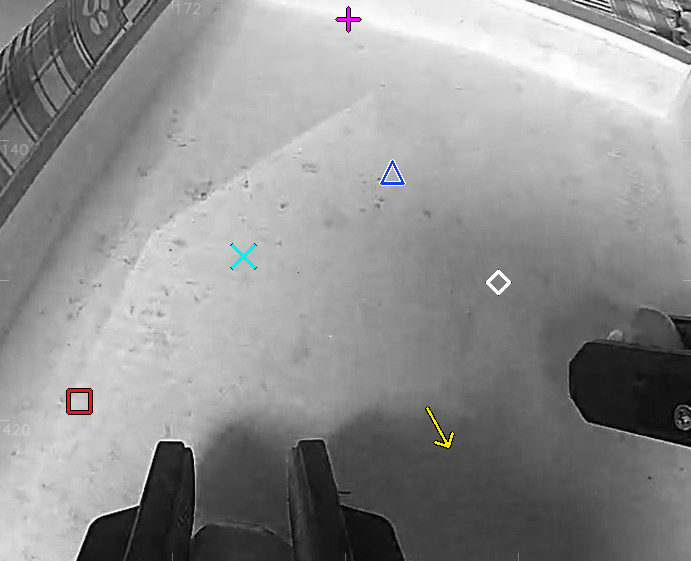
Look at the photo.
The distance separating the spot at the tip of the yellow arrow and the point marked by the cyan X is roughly 7 centimetres.
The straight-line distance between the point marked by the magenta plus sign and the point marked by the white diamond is 14 centimetres.
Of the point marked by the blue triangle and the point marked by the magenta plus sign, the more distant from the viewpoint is the point marked by the magenta plus sign.
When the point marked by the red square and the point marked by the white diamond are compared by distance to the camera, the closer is the point marked by the red square.
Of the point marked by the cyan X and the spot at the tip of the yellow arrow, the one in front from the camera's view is the spot at the tip of the yellow arrow.
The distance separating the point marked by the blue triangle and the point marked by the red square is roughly 12 centimetres.
